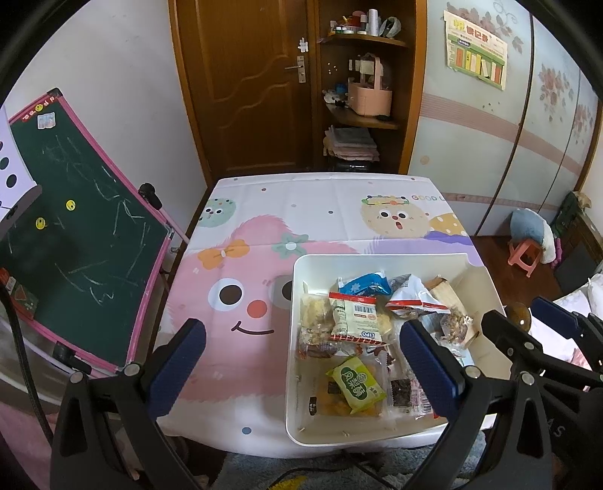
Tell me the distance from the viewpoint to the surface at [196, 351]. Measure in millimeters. It's 93 mm away.
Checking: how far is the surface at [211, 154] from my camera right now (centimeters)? The depth is 155.1 cm.
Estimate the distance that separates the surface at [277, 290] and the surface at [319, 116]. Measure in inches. About 54.3 in, straight-line.
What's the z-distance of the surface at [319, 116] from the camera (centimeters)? Its depth is about 134.4 cm.
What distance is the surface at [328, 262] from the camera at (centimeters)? The camera is 33.0 cm from the surface at [328, 262].
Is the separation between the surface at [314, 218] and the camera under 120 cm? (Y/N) Y.
